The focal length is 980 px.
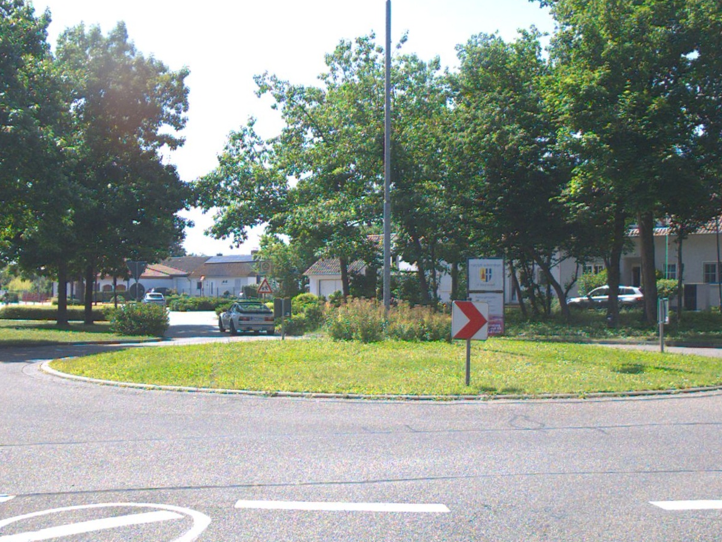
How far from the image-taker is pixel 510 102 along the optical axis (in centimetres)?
3635

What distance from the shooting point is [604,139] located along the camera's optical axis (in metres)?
30.2

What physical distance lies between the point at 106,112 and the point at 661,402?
1324 inches

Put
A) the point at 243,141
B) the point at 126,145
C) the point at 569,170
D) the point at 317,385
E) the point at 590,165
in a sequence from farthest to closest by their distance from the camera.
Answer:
the point at 243,141 → the point at 126,145 → the point at 569,170 → the point at 590,165 → the point at 317,385

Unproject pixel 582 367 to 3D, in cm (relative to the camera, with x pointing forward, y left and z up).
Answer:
(1622, -361, -151)

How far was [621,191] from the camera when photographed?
31.6 meters

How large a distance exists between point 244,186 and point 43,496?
113 ft

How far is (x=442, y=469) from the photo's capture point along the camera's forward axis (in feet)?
26.7

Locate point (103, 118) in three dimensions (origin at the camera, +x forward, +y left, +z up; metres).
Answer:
(42.19, 11.23, 6.33)

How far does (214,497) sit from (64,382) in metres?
8.71

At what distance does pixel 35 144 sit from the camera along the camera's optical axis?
923 inches

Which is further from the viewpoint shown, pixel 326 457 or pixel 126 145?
pixel 126 145

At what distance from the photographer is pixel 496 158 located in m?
37.6

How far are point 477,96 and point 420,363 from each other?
77.0 feet

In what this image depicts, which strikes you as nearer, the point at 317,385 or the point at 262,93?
the point at 317,385

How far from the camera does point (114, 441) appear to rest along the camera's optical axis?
9.50 meters

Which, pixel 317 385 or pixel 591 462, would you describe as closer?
pixel 591 462

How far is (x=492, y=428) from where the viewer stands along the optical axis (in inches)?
417

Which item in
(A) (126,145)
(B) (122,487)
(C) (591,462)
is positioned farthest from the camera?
(A) (126,145)

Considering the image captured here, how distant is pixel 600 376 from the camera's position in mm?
14909

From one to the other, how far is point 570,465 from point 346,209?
94.2ft

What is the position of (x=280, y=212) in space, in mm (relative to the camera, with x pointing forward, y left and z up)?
(41846, 3434, 2364)

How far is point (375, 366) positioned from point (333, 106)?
29.4 metres
